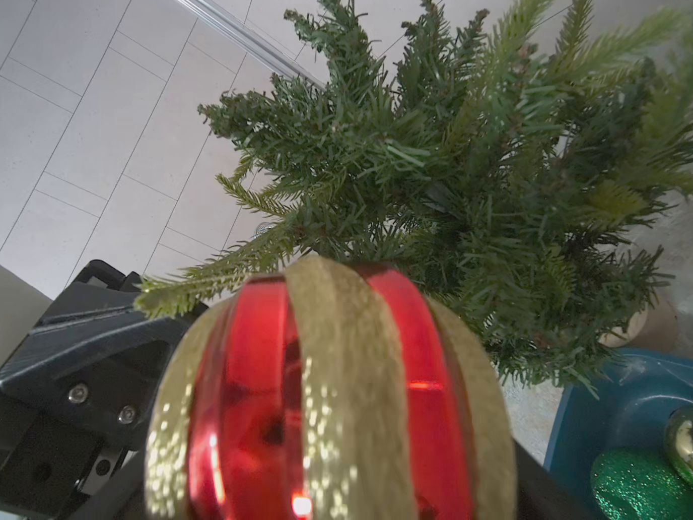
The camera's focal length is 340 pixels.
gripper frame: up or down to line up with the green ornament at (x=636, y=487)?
down
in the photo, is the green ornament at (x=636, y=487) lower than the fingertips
yes
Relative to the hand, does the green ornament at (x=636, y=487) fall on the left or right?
right
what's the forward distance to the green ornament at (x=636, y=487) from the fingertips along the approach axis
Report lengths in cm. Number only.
7.6
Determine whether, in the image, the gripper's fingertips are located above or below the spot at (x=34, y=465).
above
